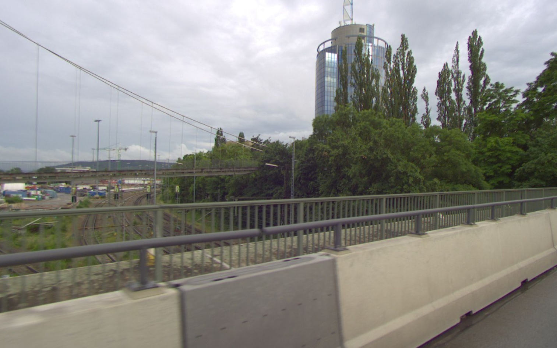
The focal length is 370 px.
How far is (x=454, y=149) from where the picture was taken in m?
31.3

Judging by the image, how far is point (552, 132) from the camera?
121 feet

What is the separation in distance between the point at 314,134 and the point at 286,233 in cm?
1337

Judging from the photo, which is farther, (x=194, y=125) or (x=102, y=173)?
(x=194, y=125)

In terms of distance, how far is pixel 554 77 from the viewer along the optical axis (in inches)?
1882

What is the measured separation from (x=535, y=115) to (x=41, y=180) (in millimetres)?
56471

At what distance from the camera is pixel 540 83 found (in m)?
49.9

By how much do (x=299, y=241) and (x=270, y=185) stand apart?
30.9 feet

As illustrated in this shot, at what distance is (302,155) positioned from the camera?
153 feet

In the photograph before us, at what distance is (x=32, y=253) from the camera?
45.0 metres

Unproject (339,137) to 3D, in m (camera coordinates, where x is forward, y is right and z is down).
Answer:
(40.06, 6.74, -3.80)

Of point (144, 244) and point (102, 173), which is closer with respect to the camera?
point (102, 173)

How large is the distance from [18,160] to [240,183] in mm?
30202

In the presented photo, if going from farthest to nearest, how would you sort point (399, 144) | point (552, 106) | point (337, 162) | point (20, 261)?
point (552, 106) > point (20, 261) > point (337, 162) > point (399, 144)

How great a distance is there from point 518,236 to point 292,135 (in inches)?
1538

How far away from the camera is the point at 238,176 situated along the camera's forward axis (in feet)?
201

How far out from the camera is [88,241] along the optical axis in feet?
176

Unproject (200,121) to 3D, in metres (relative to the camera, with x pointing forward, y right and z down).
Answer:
(48.21, -10.37, -6.63)

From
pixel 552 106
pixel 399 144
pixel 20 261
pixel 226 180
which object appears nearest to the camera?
pixel 399 144

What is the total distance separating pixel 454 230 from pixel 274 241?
4089cm

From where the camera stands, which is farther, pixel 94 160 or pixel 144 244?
pixel 144 244

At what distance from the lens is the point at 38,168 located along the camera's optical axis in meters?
38.9

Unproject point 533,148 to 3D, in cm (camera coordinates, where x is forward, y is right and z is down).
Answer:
(3824, 2657, -255)
